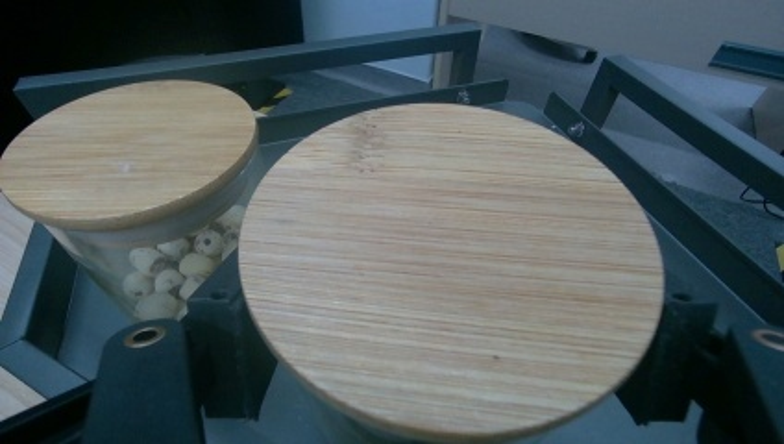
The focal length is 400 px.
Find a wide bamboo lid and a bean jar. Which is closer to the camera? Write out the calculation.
Wide bamboo lid: at (452, 265), depth ~ 6.9 cm
Bean jar: at (147, 198), depth ~ 9.6 cm
Compare the depths: 6.9 < 9.6
Answer: wide bamboo lid
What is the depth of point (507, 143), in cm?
8.8
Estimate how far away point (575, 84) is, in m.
1.680
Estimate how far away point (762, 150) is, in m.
0.171
